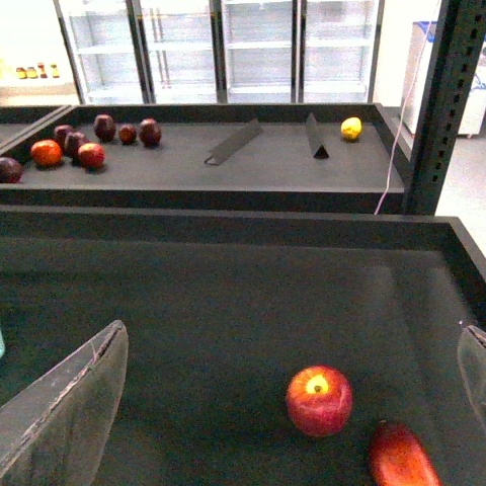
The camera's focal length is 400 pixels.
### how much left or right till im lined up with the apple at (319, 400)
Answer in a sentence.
The sideways correction needed to align the end effector with the apple at (319, 400) is 0.063 metres to the right.

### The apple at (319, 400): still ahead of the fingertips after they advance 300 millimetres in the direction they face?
no

